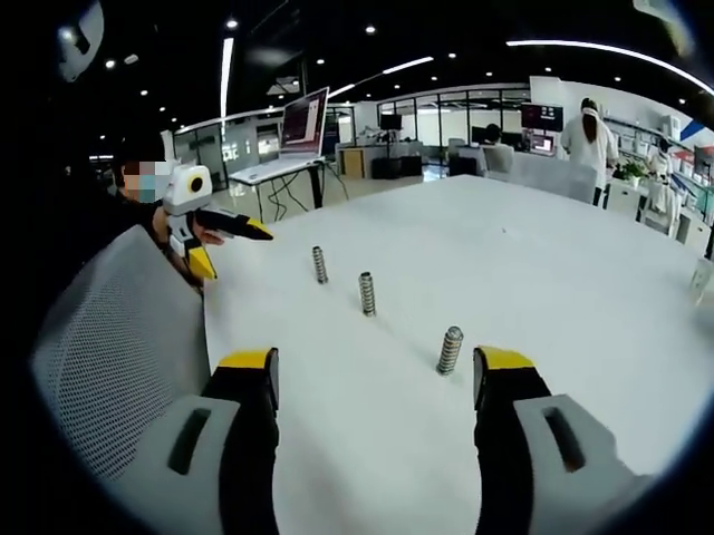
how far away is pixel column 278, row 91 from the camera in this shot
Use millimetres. 4283mm
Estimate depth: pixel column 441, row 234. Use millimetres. 551mm
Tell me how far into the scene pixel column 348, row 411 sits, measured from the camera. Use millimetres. 178mm
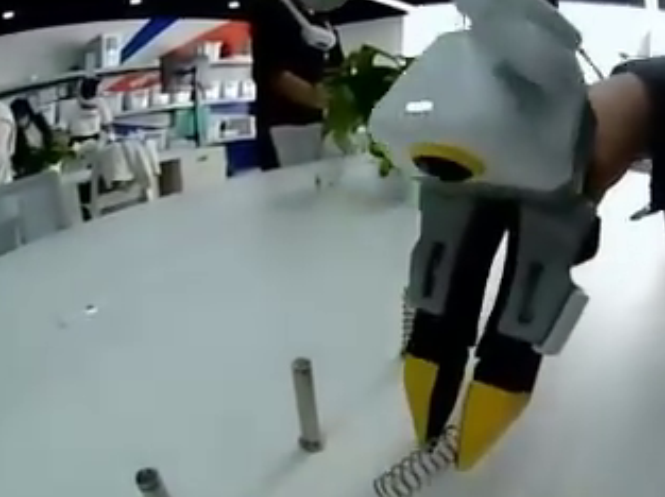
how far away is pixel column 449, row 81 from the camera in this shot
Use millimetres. 144mm
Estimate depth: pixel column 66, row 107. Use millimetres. 3266mm
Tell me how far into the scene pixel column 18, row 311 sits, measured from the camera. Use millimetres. 513mm
